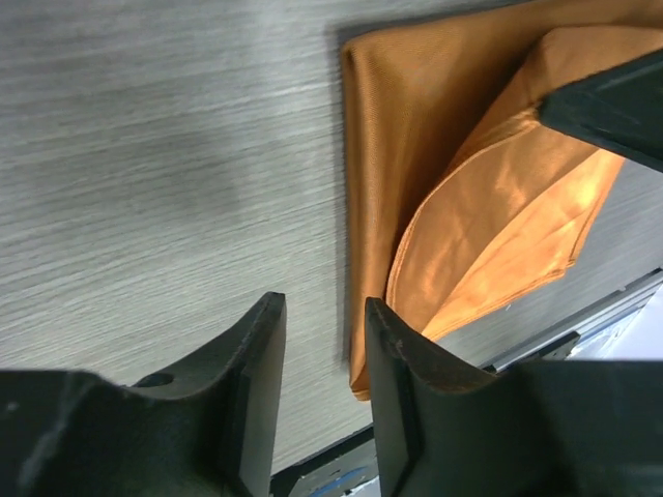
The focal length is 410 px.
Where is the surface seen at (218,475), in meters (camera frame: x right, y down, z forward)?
(-0.019, 0.038, 0.068)

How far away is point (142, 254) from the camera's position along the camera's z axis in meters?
0.16

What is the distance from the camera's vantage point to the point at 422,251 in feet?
0.83

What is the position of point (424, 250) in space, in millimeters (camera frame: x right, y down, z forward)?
(57, 0, 254)

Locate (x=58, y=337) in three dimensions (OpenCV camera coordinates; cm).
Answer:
(-11.2, 3.5, 16.5)

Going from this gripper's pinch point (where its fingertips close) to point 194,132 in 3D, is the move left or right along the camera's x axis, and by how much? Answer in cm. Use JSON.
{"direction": "left", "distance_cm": 4.5}

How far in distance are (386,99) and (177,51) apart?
8.1cm

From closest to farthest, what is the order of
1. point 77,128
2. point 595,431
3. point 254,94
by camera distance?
point 595,431 < point 77,128 < point 254,94

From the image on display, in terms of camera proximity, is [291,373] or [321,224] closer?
[321,224]

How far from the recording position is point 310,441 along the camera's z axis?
353mm

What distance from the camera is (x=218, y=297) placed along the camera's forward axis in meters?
0.20

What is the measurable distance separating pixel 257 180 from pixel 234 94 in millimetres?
36

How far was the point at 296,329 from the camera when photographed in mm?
242

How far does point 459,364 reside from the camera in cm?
8.0

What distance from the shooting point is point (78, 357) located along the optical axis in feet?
0.58

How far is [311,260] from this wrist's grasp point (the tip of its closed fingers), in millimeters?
64

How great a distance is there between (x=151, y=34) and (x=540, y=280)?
0.36 metres

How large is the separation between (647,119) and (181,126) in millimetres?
160

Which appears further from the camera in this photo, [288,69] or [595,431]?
[288,69]

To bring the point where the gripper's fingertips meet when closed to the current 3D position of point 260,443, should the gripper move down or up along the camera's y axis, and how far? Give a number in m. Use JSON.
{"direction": "down", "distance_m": 0.028}

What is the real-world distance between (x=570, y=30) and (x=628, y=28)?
0.111 feet

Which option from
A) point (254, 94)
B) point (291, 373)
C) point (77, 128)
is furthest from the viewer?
point (291, 373)

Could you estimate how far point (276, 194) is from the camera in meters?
0.17

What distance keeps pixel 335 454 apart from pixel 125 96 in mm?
385

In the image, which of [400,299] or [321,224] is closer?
[321,224]

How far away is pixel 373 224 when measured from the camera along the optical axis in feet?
0.67

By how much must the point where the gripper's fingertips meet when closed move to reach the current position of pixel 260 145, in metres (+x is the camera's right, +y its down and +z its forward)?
(-0.025, -0.059, 0.008)
